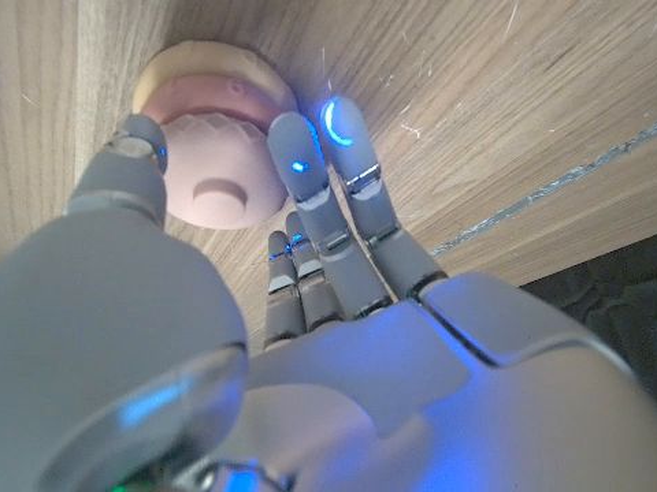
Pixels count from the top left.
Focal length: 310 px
the surface at [523, 74] range from camera:
7.4 in
more distant of the surface at [240, 30] / the surface at [49, 138]:
the surface at [49, 138]
lens-to-surface at [654, 252] distance:
16.3 in
